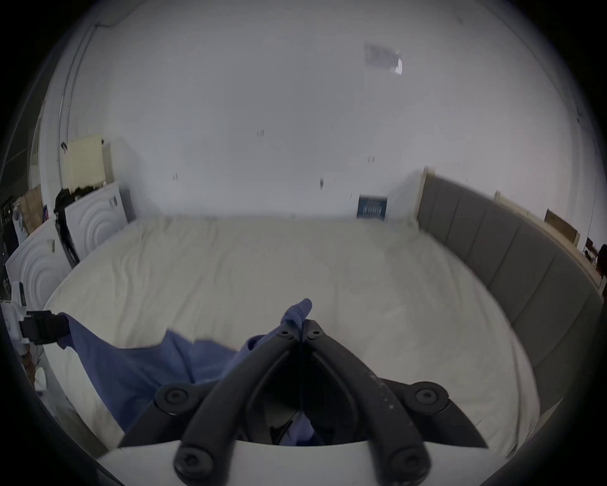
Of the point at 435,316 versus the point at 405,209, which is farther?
the point at 405,209

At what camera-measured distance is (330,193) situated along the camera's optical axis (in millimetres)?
995

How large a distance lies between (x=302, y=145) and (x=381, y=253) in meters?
0.682

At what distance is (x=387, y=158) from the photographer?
0.870 meters

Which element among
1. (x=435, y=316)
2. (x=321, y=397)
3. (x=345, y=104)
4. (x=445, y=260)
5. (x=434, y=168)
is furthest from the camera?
(x=434, y=168)

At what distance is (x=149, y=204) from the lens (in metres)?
1.077

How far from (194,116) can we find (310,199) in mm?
914

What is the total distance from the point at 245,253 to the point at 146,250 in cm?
51.6

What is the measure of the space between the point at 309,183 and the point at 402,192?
56.9 centimetres

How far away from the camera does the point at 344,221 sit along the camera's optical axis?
0.924 metres

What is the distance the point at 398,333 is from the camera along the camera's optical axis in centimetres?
34.8

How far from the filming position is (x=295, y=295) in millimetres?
470

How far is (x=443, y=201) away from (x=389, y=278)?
1.654 feet

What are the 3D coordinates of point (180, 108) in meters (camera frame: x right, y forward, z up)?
(-0.787, 0.748, 0.862)

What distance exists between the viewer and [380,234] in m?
0.784

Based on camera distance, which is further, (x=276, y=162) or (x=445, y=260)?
(x=276, y=162)

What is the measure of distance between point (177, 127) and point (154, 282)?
1002 mm

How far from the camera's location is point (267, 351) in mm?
73

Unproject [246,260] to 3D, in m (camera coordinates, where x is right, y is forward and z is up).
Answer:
(-0.200, 0.604, -0.059)

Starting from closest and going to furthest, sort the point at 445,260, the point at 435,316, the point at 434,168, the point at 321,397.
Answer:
1. the point at 321,397
2. the point at 435,316
3. the point at 445,260
4. the point at 434,168

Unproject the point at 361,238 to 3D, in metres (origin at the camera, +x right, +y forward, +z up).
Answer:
(0.253, 0.756, 0.024)

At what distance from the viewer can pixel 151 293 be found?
0.418 metres
